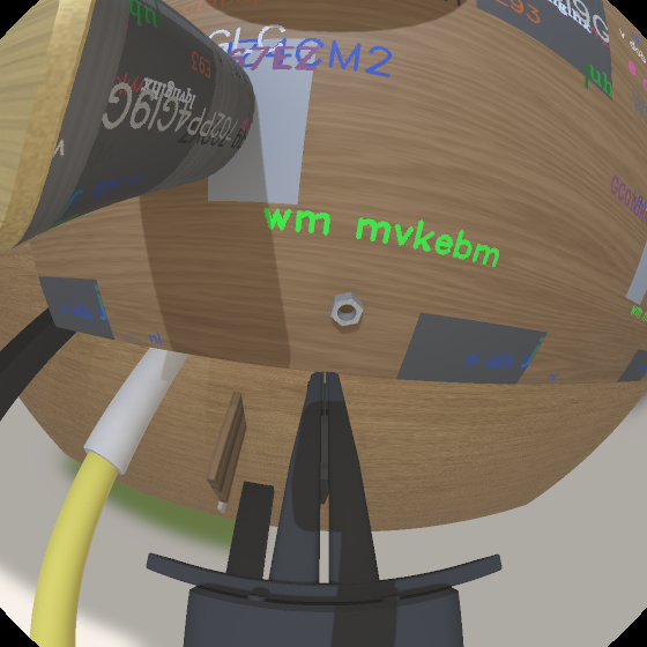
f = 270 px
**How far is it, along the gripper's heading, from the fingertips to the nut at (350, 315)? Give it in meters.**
0.043 m

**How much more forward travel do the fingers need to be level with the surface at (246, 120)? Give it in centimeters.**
4.2 cm

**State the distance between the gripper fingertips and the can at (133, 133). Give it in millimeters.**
114 mm

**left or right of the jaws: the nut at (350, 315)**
Right

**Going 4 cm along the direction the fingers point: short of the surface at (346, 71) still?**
Yes

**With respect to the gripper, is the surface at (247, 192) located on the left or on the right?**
Left

